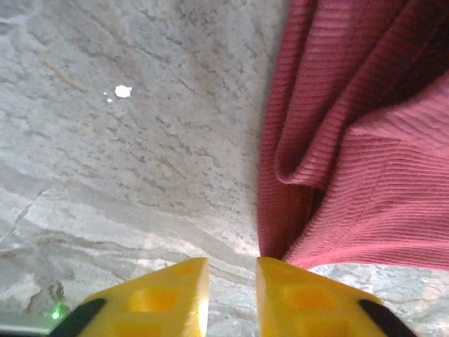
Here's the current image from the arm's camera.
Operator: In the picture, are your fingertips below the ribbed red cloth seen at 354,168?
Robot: Yes.
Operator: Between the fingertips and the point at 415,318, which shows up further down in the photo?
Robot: The point at 415,318 is further down in the photo.
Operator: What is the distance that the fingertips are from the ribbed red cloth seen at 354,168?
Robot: Close to 52 mm.
